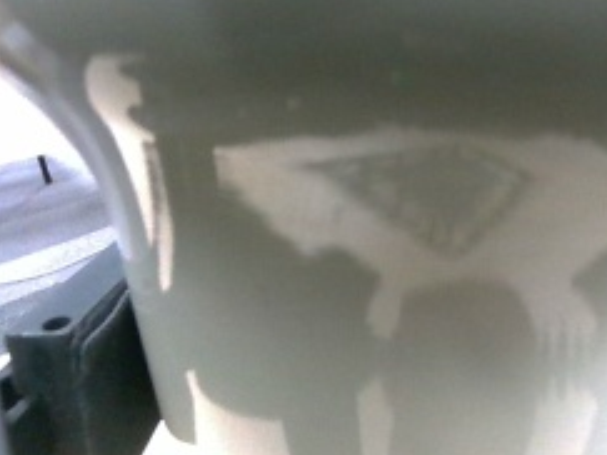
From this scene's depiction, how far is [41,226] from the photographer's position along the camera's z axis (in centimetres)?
189.2

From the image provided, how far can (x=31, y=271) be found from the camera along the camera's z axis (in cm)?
168.1

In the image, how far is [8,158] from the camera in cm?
146.0

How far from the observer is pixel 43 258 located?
1.727 metres

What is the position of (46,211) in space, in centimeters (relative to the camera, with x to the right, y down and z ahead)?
(-85.7, -5.9, 197.6)

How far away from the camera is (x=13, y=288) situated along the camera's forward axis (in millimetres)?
1609

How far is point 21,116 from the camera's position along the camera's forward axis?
1424mm

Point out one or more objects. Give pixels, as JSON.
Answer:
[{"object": "tumbler", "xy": [453, 198]}]

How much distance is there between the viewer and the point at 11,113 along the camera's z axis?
55.46 inches

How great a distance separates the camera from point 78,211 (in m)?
1.970
